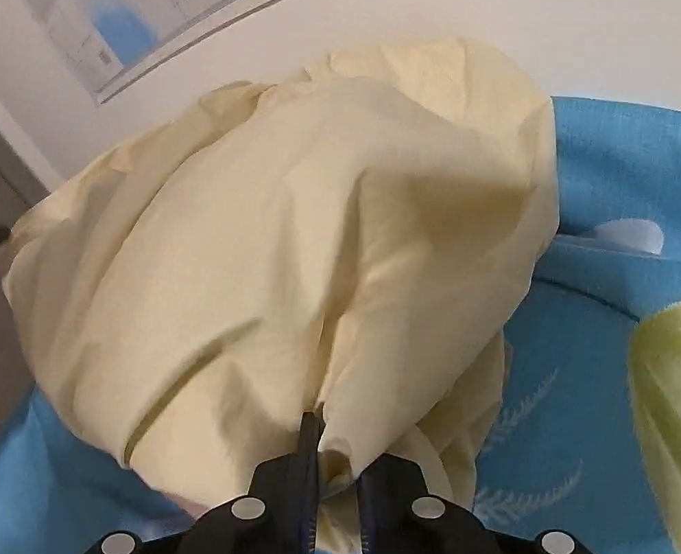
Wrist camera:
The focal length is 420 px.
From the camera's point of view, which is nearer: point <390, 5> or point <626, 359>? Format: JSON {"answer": "point <626, 359>"}
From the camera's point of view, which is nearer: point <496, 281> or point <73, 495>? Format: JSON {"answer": "point <496, 281>"}
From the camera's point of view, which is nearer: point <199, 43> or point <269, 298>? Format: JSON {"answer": "point <269, 298>"}
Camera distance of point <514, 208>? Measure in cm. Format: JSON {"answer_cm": 12.8}
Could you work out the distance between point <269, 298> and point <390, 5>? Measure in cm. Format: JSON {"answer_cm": 20.0}
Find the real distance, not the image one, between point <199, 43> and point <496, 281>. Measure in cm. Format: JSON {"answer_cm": 34.3}
